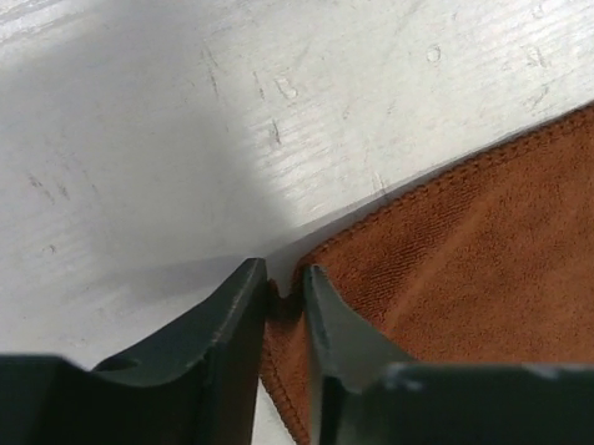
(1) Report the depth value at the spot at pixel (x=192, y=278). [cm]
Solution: About 15.0 cm.
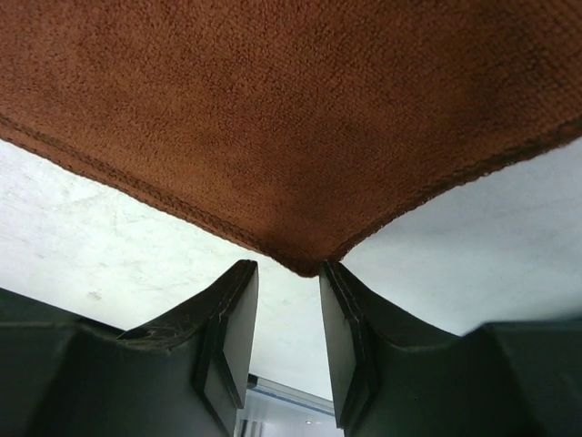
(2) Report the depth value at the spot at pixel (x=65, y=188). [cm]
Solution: About 16.2 cm.
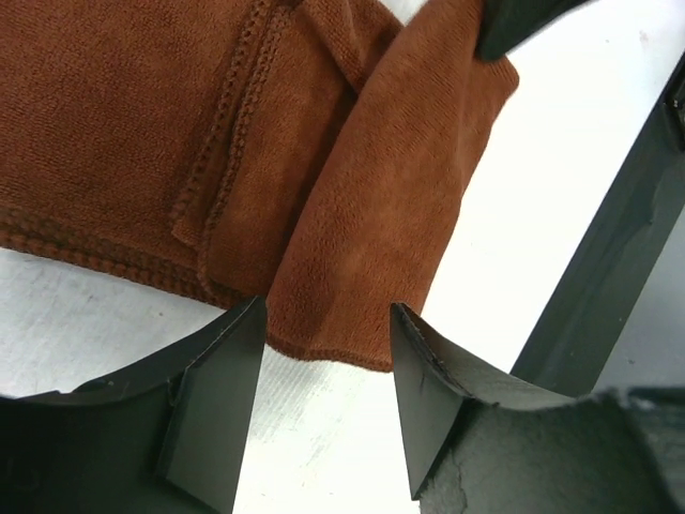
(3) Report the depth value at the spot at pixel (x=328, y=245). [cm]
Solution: About 16.6 cm.
